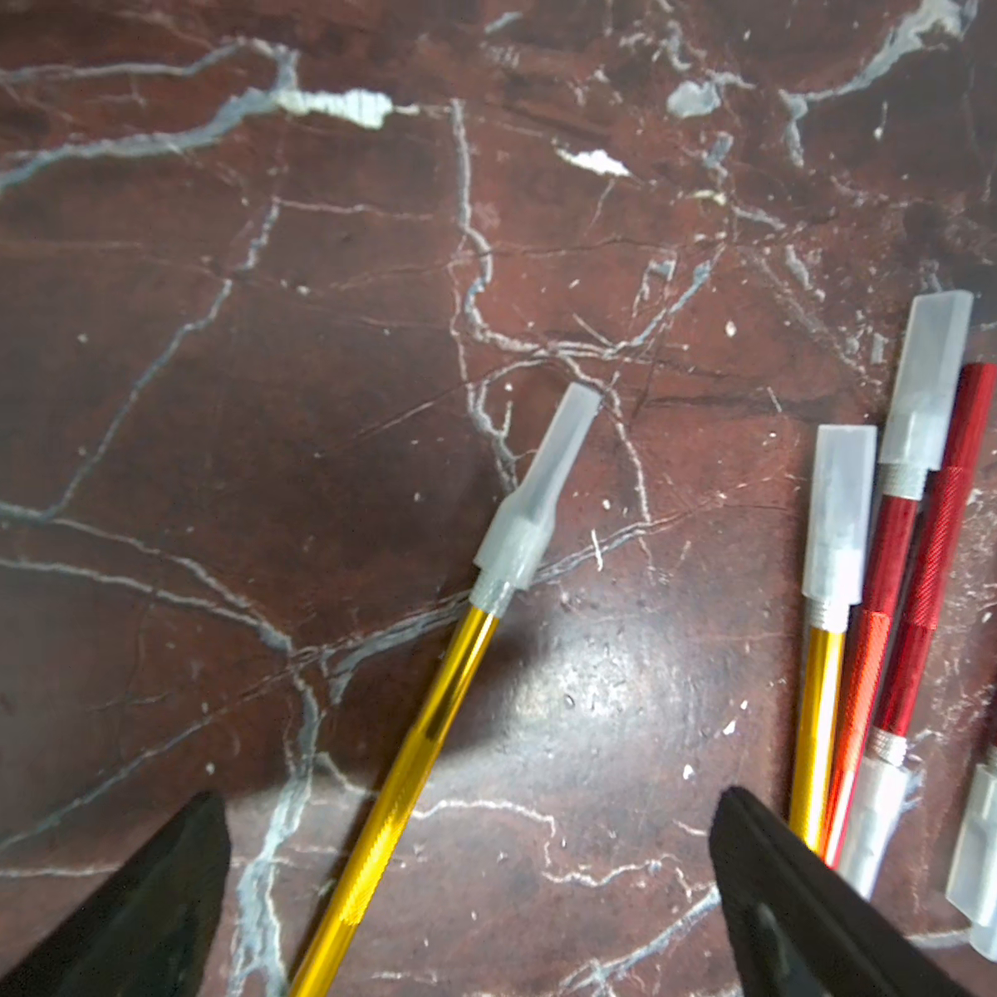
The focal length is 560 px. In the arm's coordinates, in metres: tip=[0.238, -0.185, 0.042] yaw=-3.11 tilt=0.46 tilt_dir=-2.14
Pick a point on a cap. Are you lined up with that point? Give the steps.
Cap: at (512, 548)
Going straight down, the gripper lands at: (436, 740)
Gap right in the picture ≈ 0.017 m
Gap up in the picture ≈ 0.037 m
Picture right, in the arm's axes = (cos(yaw), sin(yaw)) = (cos(-3.11), sin(-3.11)) = (-1.000, -0.032)
Picture up, in the arm's axes = (-sin(yaw), cos(yaw)) = (0.032, -1.000)
Move = gap right × picture right + gap up × picture up = 0.017 × (-1.000, -0.032) + 0.037 × (0.032, -1.000) = (-0.016, -0.038) m
Target = tip + move = (0.238, -0.185) + (-0.016, -0.038) = (0.222, -0.223) m
Length of the move = √((-0.016)² + (-0.038)²) = 0.041 m
Lined up (within 0.02 m)? 0.041 ≥ 0.02, so no
